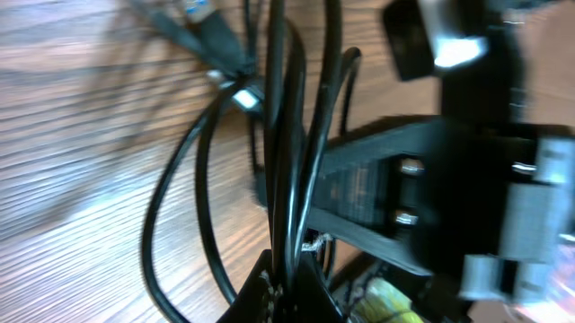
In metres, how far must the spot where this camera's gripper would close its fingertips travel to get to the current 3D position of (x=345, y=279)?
0.37

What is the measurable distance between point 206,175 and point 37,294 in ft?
0.36

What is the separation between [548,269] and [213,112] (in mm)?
169

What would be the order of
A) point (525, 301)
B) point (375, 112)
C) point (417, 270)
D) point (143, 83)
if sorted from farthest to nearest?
point (375, 112)
point (143, 83)
point (417, 270)
point (525, 301)

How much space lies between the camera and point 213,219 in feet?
0.71

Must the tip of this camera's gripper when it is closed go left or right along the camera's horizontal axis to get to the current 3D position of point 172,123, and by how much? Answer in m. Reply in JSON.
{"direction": "left", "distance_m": 0.064}

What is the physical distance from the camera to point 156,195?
6.96 inches

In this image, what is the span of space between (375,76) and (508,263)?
0.690 feet

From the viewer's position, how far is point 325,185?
0.12 meters

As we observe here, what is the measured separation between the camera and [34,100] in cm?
11.9

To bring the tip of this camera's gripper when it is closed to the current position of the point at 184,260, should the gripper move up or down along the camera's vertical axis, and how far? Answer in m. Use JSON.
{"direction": "down", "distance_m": 0.040}

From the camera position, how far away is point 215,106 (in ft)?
0.58

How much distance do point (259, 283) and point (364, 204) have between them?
64mm

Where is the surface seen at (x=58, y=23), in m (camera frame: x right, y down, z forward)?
(-0.090, -0.055, 0.114)

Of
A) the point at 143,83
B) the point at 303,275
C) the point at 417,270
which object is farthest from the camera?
the point at 143,83

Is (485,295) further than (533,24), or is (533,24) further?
(533,24)

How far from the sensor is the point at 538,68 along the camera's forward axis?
0.66 meters

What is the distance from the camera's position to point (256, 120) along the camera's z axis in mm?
203

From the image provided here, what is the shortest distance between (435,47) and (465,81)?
0.068 ft

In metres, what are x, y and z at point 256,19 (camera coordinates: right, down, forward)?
(-0.019, -0.083, 0.169)

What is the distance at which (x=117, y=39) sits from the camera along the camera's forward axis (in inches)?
5.07

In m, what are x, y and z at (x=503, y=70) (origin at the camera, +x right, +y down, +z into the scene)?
(0.087, -0.037, 0.117)

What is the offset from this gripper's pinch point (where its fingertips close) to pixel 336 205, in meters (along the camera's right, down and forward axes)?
(0.021, -0.016, 0.025)

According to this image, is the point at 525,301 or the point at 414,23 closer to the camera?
the point at 525,301

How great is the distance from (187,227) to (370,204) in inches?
5.40

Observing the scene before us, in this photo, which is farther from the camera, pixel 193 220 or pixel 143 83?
pixel 193 220

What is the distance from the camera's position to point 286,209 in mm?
80
